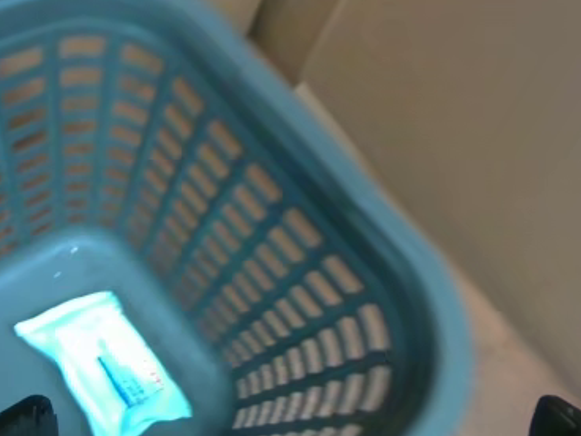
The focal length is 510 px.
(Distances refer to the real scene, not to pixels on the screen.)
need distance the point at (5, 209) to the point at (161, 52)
0.183 meters.
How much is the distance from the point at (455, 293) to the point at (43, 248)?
0.352 meters.
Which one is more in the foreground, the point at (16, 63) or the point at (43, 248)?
The point at (16, 63).
